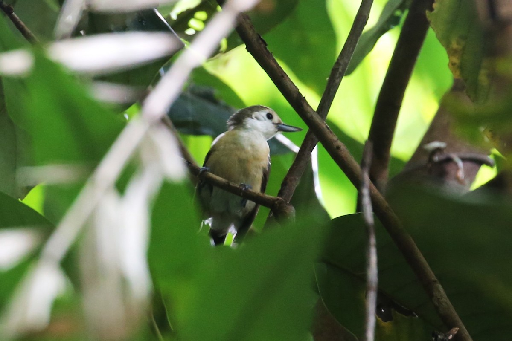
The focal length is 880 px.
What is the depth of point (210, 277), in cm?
36.3
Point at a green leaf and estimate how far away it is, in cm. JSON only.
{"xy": [209, 108], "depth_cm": 70.9}
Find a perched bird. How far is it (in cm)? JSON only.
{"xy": [240, 169], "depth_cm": 79.2}
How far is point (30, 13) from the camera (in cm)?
56.5
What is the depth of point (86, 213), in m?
0.345
